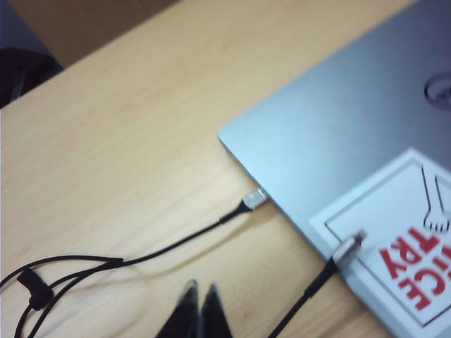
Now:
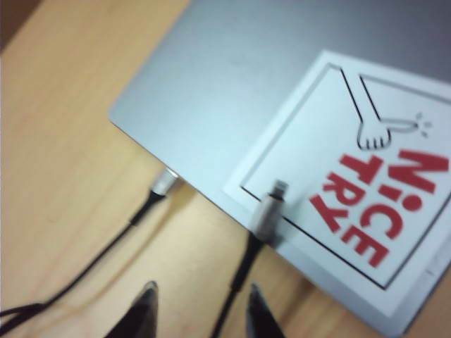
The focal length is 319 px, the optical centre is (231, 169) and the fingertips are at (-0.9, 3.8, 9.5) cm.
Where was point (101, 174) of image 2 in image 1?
[193, 174]
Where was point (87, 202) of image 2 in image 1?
[176, 192]
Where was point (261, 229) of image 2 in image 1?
[340, 260]
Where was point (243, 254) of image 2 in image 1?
[318, 274]
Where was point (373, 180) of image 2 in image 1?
[430, 252]
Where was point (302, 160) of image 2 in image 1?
[379, 221]
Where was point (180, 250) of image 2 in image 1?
[253, 255]
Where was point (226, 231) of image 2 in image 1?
[295, 251]
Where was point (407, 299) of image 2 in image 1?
out of view
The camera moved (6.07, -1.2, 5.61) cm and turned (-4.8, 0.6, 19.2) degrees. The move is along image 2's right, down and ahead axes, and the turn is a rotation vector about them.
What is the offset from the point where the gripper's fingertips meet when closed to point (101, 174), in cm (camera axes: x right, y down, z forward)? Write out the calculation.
Same point in image 1: (193, 174)
Lens distortion: small
With the camera's turn undone = (193, 174) rotated by (4.8, -0.6, -19.2) degrees = (189, 161)
Disparity in x = 189 - 101 = 88 px
Pixels from centre = 189 - 231 = -42 px
Depth = (focal length × move right - pixels from centre × move ahead) / disparity = (319 × 6.07 - (-42) × 5.61) / 88 = (1936.33 - (-235.62)) / 88 = 2171.95 / 88 = 24.7 cm
Right of the camera = (x - centre x) × depth / focal length = (101 - 231) × 24.7 / 319 = -10.1 cm
Down from the camera = (y - centre y) × depth / focal length = (174 - 169) × 24.7 / 319 = 0.4 cm
From the fingertips = (right, down, depth) - fingertips = (-10.1, 0.4, 24.7) - (-0.9, 3.8, 9.5) = (-9.2, -3.4, 15.2) cm
Would the fingertips close on that exact spot? no
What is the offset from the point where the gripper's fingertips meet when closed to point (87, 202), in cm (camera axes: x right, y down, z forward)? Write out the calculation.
Same point in image 1: (176, 192)
Lens distortion: small
With the camera's turn undone = (176, 192) rotated by (4.8, -0.6, -19.2) degrees = (179, 183)
Disparity in x = 179 - 87 = 92 px
Pixels from centre = 179 - 231 = -52 px
Depth = (focal length × move right - pixels from centre × move ahead) / disparity = (319 × 6.07 - (-52) × 5.61) / 92 = (1936.33 - (-291.72)) / 92 = 2228.05 / 92 = 24.2 cm
Right of the camera = (x - centre x) × depth / focal length = (87 - 231) × 24.2 / 319 = -10.9 cm
Down from the camera = (y - centre y) × depth / focal length = (202 - 169) × 24.2 / 319 = 2.5 cm
From the fingertips = (right, down, depth) - fingertips = (-10.9, 2.5, 24.2) - (-0.9, 3.8, 9.5) = (-10.0, -1.3, 14.7) cm
Would the fingertips close on that exact spot? no
